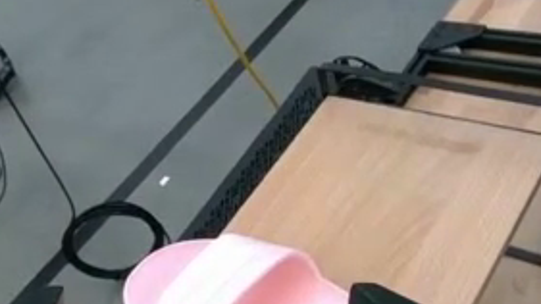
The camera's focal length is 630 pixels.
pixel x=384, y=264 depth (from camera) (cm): 48
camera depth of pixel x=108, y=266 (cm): 180
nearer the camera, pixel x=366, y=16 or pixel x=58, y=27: pixel x=366, y=16
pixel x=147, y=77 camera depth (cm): 255
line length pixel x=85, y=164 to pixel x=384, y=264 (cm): 192
